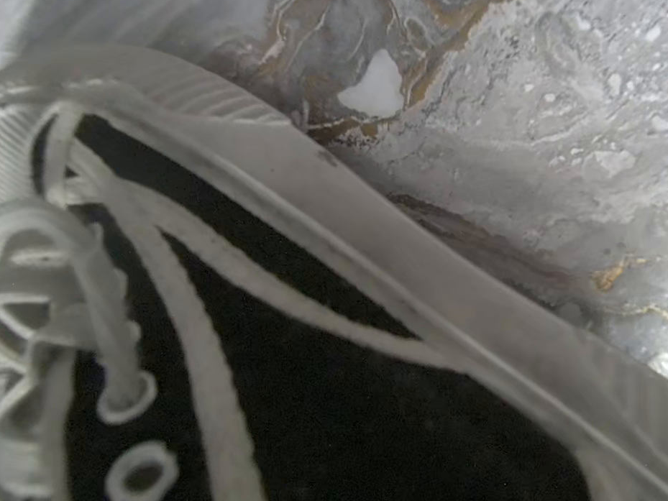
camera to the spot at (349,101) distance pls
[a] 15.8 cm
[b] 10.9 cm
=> a
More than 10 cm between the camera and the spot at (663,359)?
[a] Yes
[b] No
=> a
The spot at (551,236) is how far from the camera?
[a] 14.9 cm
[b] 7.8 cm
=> a
